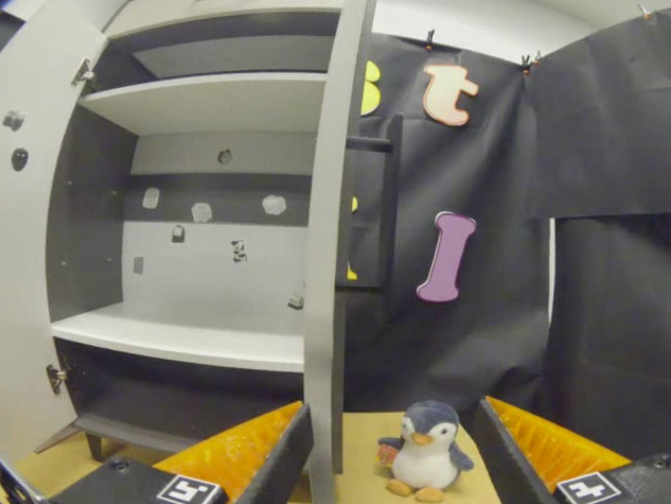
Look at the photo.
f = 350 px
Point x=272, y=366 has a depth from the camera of 47 centimetres.
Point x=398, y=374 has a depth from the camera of 95 centimetres.
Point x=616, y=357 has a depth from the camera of 55 centimetres.
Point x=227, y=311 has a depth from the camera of 68 centimetres.
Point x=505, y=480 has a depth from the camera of 8 centimetres.
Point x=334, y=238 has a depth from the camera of 18 centimetres.
